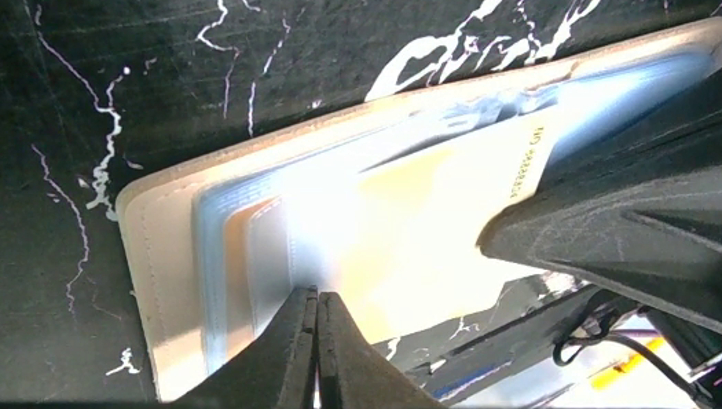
**What depth does the camera see the spot at pixel <73, 208> at? Reply in plain English.**
It's about 10 cm away.

**Please tell me the depth of the spot at pixel <651, 175> as seen from the camera. Reply in plain English.**
15 cm or so.

**How far would I have to move to get from the spot at pixel <73, 208> to the spot at pixel <535, 76> in a straight line? Reply in plain English.**
About 10 cm apart.

**How far away from the viewer does the spot at pixel <44, 262> sit? Reply in plain English.**
Close to 10 cm.

**Compute the depth of the spot at pixel <504, 95> in camera coordinates. Reply in plain English.**
Somewhere near 13 cm.

